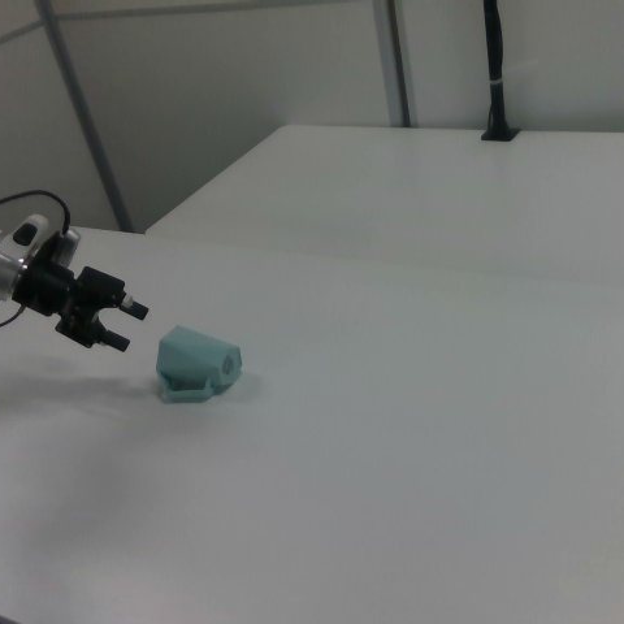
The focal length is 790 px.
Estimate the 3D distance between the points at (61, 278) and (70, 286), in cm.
1.7
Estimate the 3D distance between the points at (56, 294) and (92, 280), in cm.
5.6
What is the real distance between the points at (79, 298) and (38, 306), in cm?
5.6
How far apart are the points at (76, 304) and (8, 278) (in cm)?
9.4
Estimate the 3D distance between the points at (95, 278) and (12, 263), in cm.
11.1
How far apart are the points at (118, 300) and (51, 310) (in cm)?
9.5
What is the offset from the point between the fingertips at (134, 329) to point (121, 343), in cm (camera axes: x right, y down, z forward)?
-2.8, 2.2, 2.6
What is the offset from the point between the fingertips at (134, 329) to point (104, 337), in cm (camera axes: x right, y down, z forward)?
-5.0, 1.2, 1.7
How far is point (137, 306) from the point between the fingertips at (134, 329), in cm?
5.5
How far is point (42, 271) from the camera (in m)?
1.109
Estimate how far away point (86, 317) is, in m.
1.159
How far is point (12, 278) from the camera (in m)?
1.087
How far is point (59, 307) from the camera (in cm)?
115.1
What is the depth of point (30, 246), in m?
1.097
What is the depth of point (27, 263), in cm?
111.0
